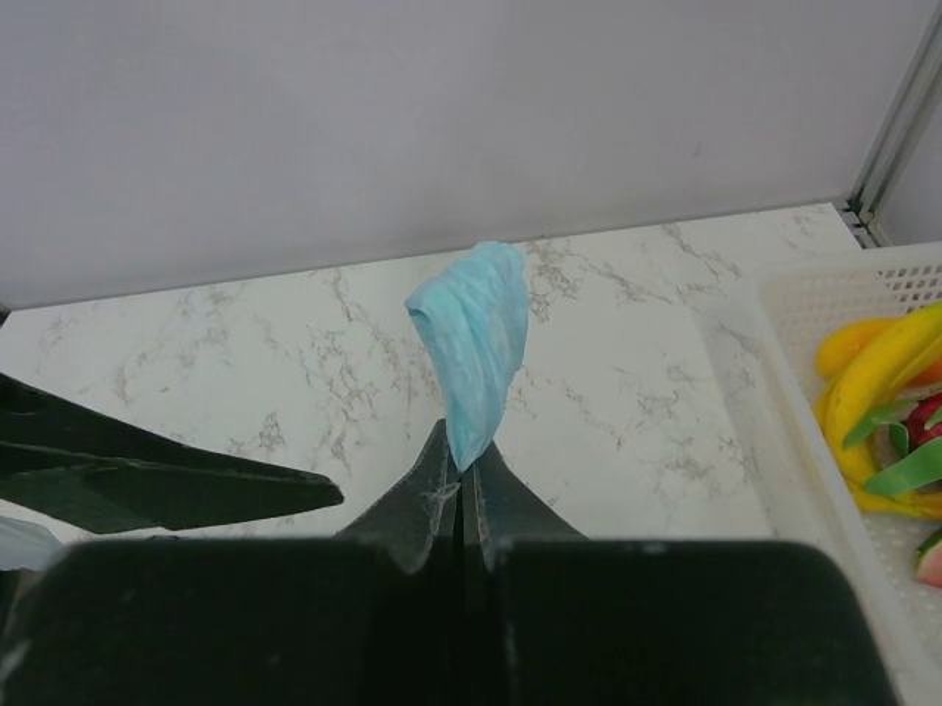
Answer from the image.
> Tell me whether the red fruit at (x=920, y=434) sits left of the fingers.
No
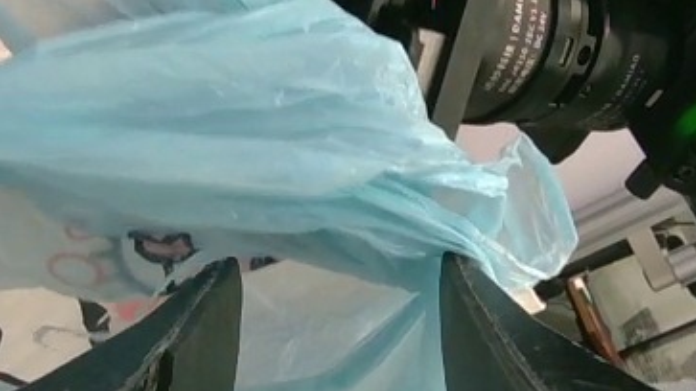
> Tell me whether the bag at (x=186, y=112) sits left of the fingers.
Yes
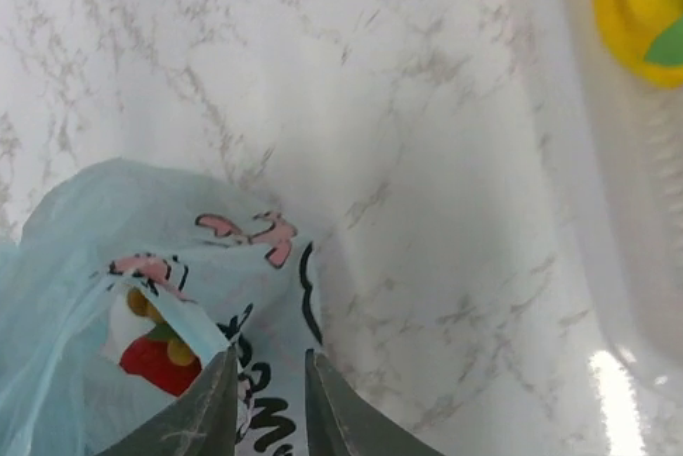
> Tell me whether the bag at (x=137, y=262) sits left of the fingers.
Yes
